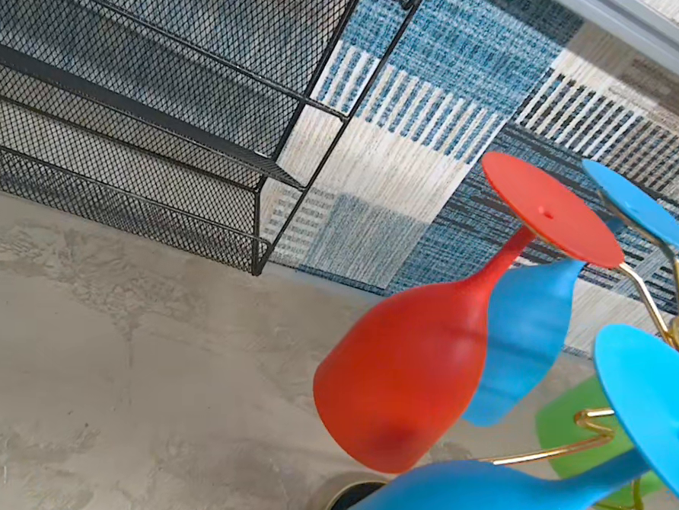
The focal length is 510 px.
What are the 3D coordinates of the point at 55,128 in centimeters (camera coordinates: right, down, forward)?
(-28.3, -11.7, 47.9)

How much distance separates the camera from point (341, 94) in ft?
1.786

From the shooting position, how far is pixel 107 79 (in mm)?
476

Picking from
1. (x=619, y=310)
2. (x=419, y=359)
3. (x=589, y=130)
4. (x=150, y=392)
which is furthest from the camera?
(x=619, y=310)

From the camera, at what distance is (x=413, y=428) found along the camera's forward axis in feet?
0.979

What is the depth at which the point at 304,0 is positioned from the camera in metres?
0.457

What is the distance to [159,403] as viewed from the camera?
42.0cm

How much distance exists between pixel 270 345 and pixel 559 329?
0.279 metres

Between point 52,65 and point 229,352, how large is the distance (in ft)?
0.978

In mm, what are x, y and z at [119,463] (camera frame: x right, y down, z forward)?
(-171, 150, 370)

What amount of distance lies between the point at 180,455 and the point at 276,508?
8.9 centimetres

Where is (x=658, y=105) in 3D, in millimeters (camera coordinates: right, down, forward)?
(341, -151, 614)

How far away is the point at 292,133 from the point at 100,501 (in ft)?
1.175

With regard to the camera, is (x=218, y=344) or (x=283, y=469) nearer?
(x=283, y=469)

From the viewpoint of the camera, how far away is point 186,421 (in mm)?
423

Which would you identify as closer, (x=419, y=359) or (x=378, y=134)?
(x=419, y=359)

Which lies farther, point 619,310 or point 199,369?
point 619,310

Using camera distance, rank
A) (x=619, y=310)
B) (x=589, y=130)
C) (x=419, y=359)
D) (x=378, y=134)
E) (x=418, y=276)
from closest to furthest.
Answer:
(x=419, y=359) → (x=378, y=134) → (x=589, y=130) → (x=418, y=276) → (x=619, y=310)

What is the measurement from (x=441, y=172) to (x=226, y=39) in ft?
0.935

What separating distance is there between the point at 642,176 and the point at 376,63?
1.218 ft

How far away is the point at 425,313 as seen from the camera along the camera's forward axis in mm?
287

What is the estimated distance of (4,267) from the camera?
431mm

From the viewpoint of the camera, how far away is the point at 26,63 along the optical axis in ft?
1.293
